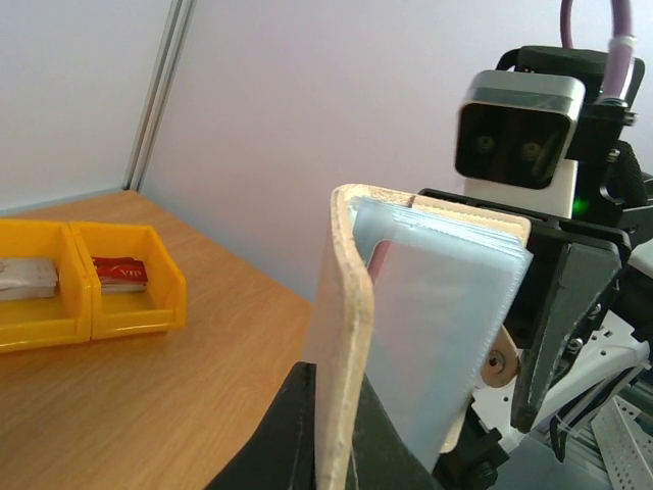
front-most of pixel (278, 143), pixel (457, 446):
Pixel (457, 446)
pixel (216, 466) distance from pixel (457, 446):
27.1 cm
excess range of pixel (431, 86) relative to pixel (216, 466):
22.2 cm
